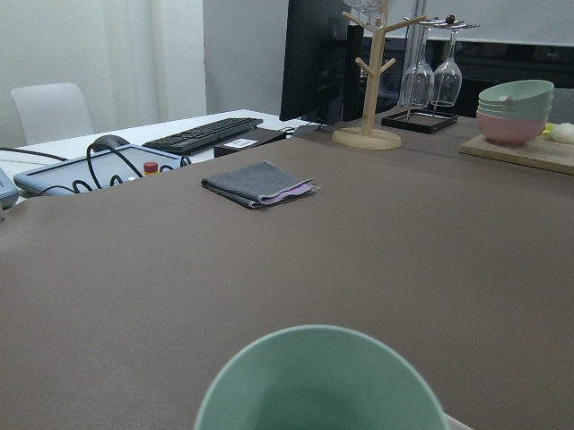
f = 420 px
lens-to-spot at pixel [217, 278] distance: 15.1 inches
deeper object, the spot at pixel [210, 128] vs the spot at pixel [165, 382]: the spot at pixel [210, 128]
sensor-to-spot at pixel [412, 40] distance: 47.0 inches
